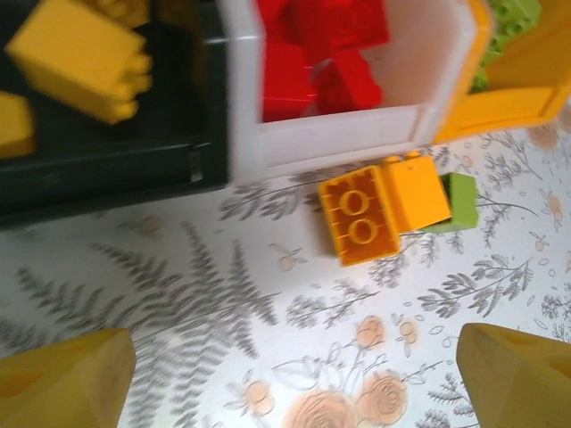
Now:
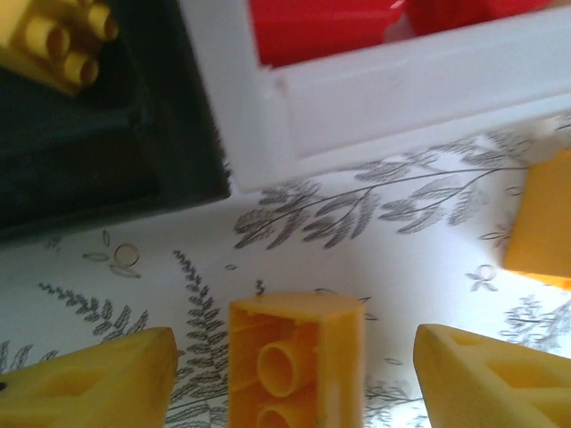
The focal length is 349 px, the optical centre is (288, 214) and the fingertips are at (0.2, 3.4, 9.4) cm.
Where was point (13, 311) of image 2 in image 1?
[71, 262]
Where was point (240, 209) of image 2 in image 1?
[222, 196]
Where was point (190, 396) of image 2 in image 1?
[195, 313]
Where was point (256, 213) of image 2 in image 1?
[232, 199]
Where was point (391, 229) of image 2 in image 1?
[310, 209]
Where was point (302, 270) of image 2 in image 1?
[261, 233]
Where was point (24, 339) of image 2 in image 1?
[79, 280]
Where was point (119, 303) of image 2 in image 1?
[146, 255]
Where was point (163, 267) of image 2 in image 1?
[175, 232]
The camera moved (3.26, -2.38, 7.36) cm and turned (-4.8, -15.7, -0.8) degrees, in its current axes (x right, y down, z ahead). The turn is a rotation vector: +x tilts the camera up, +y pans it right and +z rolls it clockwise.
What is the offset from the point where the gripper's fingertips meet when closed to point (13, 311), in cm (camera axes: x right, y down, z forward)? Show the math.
Same point in image 1: (71, 262)
Lens distortion: small
Without the rotation = (71, 262) rotated by (4.8, 15.7, 0.8) degrees = (187, 226)
Disparity in x = 187 − 13 = 174 px
Pixels from centre = 187 − 288 = -101 px
Depth = (focal length × move right − pixels from centre × move ahead) ÷ disparity = (349 × 3.26 − (-101) × 7.36) ÷ 174 = (1137.74 − (-743.36)) ÷ 174 = 1881.1 ÷ 174 = 10.8 cm
Right of the camera = (x − centre x) × depth ÷ focal length = (13 − 288) × 10.8 ÷ 349 = -8.5 cm
Down from the camera = (y − centre y) × depth ÷ focal length = (311 − 214) × 10.8 ÷ 349 = 3.0 cm
Offset = (right, down, depth) − fingertips = (-8.5, 3.0, 10.8) − (0.2, 3.4, 9.4) = (-8.7, -0.4, 1.4) cm
Between the fingers? no
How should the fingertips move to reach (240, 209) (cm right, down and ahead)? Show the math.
Same point in image 1: (222, 196)
Lens distortion: small
Without the rotation = (222, 196) rotated by (4.8, 15.7, 0.8) degrees = (319, 167)
Disparity in x = 319 − 240 = 79 px
Pixels from centre = 319 − 288 = 31 px
Depth = (focal length × move right − pixels from centre × move ahead) ÷ disparity = (349 × 3.26 − 31 × 7.36) ÷ 79 = (1137.74 − 228.16) ÷ 79 = 909.58 ÷ 79 = 11.5 cm
Right of the camera = (x − centre x) × depth ÷ focal length = (240 − 288) × 11.5 ÷ 349 = -1.6 cm
Down from the camera = (y − centre y) × depth ÷ focal length = (209 − 214) × 11.5 ÷ 349 = -0.2 cm
Offset = (right, down, depth) − fingertips = (-1.6, -0.2, 11.5) − (0.2, 3.4, 9.4) = (-1.8, -3.6, 2.1) cm
Between the fingers? no
